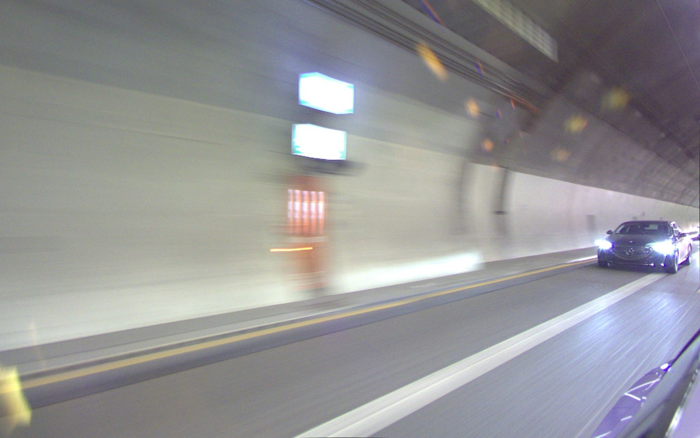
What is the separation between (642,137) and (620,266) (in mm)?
11463

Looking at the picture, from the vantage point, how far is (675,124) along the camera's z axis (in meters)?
19.1

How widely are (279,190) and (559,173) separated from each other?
13.6 m

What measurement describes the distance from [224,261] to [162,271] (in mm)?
858

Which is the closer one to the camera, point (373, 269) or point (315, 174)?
point (315, 174)

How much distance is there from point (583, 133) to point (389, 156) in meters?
11.0

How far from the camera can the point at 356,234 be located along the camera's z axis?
7325mm

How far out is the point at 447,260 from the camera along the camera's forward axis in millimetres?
9033

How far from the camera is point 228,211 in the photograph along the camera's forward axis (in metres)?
5.67

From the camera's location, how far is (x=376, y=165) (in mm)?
7700

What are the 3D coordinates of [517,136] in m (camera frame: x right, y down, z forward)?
(5.59, -2.44, 11.78)

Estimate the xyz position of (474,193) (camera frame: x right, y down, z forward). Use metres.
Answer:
(4.04, -0.63, 11.32)

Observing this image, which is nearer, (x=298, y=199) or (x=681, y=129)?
(x=298, y=199)

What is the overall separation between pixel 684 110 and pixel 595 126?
7618 millimetres

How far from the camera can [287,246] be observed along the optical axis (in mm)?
6267

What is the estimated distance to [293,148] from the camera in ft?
20.8

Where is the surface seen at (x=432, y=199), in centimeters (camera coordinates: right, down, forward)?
(219, -38, 906)

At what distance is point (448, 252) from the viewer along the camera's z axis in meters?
9.18

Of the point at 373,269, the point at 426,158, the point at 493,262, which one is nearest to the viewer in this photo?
the point at 373,269

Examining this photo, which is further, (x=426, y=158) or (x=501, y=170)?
(x=501, y=170)

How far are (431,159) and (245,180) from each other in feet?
15.9

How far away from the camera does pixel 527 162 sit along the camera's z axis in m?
13.1

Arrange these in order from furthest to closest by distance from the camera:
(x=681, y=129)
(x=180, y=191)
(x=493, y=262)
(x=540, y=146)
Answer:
(x=681, y=129), (x=540, y=146), (x=493, y=262), (x=180, y=191)
